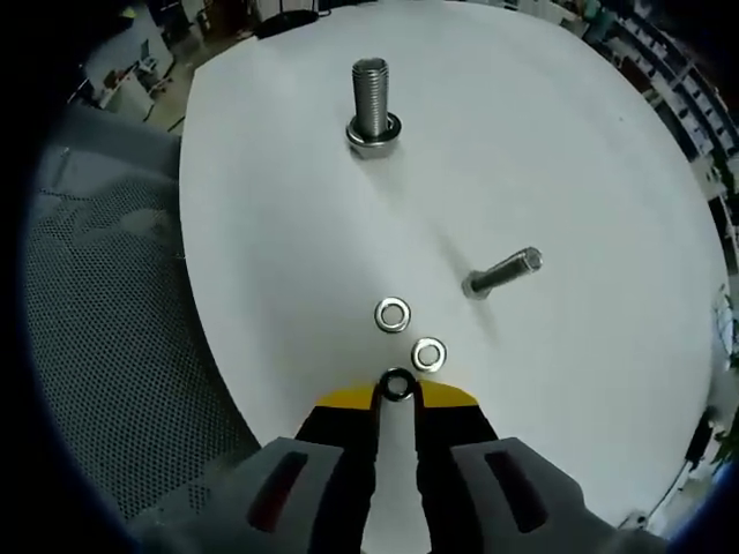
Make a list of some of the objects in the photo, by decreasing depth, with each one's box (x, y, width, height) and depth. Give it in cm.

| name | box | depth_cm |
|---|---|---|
| silver metal bolt | [346, 58, 56, 100] | 13.5 |
| silver metal bolt | [462, 247, 81, 52] | 12.5 |

